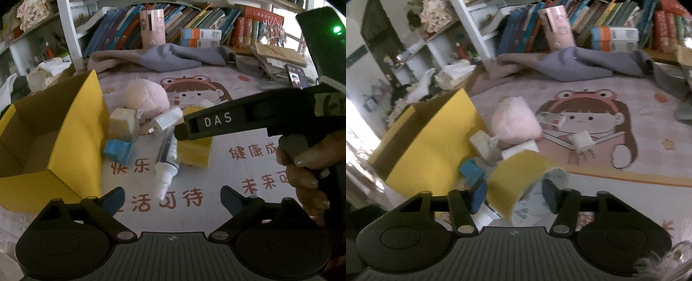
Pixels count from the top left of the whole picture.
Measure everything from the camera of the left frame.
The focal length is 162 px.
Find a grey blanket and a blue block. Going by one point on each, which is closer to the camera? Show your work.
Grey blanket: at (164, 56), depth: about 43.1 cm
Blue block: at (117, 149), depth: about 24.7 cm
Depths: 24.7 < 43.1
Closer to the camera: blue block
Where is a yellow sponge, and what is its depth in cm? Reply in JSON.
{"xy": [195, 151], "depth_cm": 19.9}
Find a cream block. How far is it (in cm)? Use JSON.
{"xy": [123, 123], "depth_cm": 24.8}
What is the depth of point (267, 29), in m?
0.430
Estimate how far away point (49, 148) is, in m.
0.278
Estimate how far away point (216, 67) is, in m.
0.483
